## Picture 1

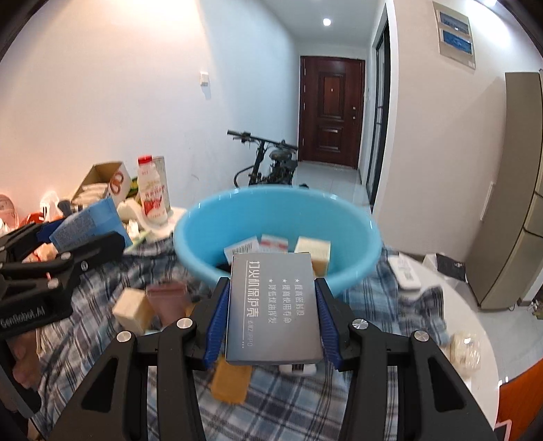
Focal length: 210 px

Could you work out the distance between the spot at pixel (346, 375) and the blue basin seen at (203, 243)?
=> 29.1 cm.
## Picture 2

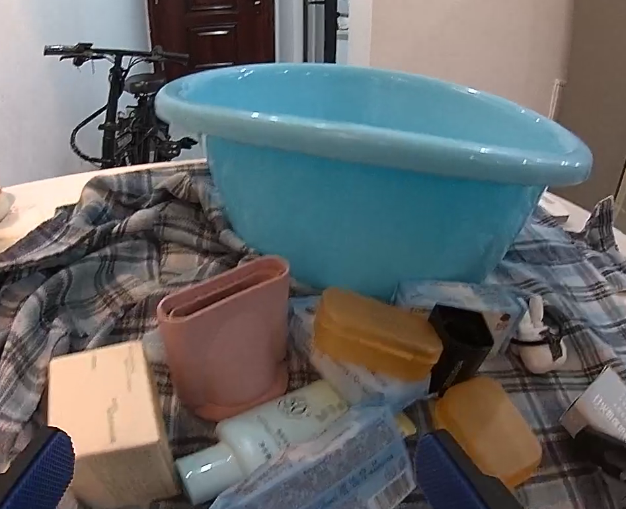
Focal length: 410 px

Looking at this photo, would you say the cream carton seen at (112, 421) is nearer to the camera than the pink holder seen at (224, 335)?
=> Yep.
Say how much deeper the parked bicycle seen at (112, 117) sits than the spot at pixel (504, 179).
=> 99.9 cm.
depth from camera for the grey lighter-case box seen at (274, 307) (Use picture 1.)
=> 9.9 cm.
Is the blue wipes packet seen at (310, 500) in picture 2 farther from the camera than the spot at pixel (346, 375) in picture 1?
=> Nope.
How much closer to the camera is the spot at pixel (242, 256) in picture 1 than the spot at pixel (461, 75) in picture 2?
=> 133.1 cm.
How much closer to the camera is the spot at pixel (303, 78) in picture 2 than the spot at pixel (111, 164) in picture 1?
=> 11.3 cm.
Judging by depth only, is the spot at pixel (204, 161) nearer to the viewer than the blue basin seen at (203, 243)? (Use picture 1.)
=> Nope.
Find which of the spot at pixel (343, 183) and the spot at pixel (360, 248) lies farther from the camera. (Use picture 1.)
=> The spot at pixel (343, 183).
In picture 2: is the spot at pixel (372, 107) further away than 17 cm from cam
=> Yep.
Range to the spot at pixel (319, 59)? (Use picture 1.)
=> 296.8 cm.
